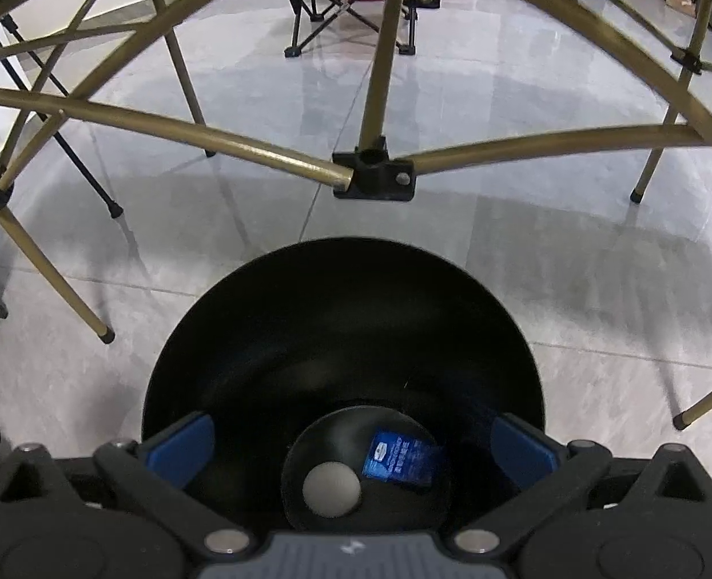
depth of the point at (549, 54)	101.1 centimetres
depth of the point at (139, 289)	61.6 centimetres
depth of the point at (708, 365)	46.5 centimetres
depth of the point at (316, 471)	42.4 centimetres
depth of the point at (384, 415)	46.4 centimetres
